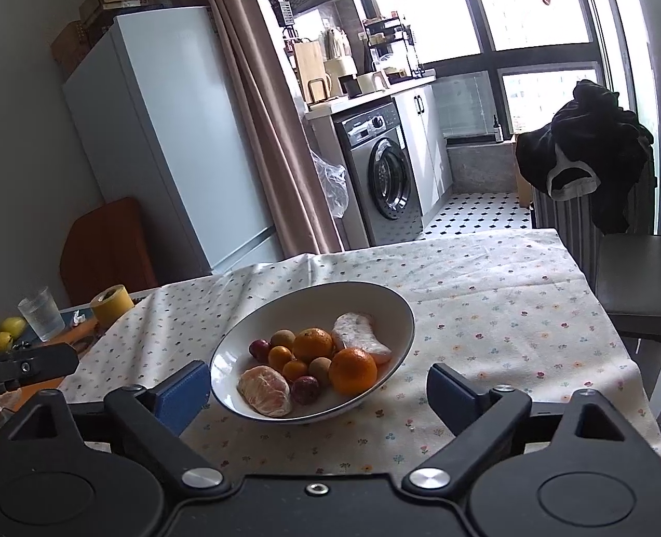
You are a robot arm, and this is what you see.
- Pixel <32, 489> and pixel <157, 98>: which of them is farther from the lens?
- Pixel <157, 98>
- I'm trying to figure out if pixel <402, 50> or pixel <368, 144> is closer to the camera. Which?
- Pixel <368, 144>
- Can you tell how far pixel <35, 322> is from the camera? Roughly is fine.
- Roughly 0.6 m
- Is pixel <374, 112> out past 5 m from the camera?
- Nope
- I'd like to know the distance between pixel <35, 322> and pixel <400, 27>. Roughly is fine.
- Roughly 2.8 m
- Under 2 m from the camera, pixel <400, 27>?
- Nope
